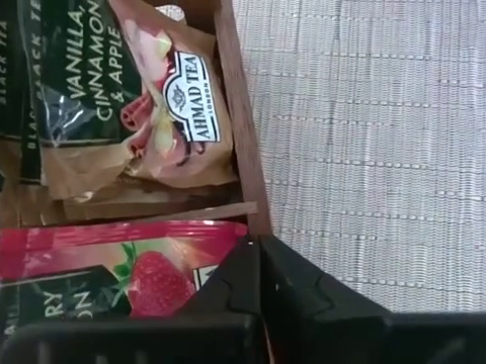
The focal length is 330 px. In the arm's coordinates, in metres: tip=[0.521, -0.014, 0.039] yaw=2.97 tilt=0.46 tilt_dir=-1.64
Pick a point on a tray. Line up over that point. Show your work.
Tray: at (240, 131)
Spot straight below the gripper: (251, 236)
Gap right in the picture ≈ -0.004 m
Gap up in the picture ≈ 0.037 m
Picture right, in the arm's axes = (cos(yaw), sin(yaw)) = (cos(2.97), sin(2.97)) = (-0.985, 0.171)
Picture up, in the arm's axes = (-sin(yaw), cos(yaw)) = (-0.171, -0.985)
Move = gap right × picture right + gap up × picture up = -0.004 × (-0.985, 0.171) + 0.037 × (-0.171, -0.985) = (-0.002, -0.037) m
Target = tip + move = (0.521, -0.014) + (-0.002, -0.037) = (0.519, -0.051) m
Distance to move = √((-0.002)² + (-0.037)²) = 0.037 m
Already lined up (within 0.02 m)? 0.037 ≥ 0.02, so no
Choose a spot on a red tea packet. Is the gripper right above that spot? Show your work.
Red tea packet: at (116, 278)
Spot straight below the gripper: (251, 236)
Gap right in the picture ≈ -0.039 m
Gap up in the picture ≈ -0.009 m
Picture right, in the arm's axes = (cos(yaw), sin(yaw)) = (cos(2.97), sin(2.97)) = (-0.985, 0.171)
Picture up, in the arm's axes = (-sin(yaw), cos(yaw)) = (-0.171, -0.985)
Move = gap right × picture right + gap up × picture up = -0.039 × (-0.985, 0.171) + (-0.009) × (-0.171, -0.985) = (0.040, 0.002) m
Target = tip + move = (0.521, -0.014) + (0.040, 0.002) = (0.561, -0.012) m
Distance to move = √(0.040² + 0.002²) = 0.040 m
Lined up (within 0.02 m)? 0.040 ≥ 0.02, so no
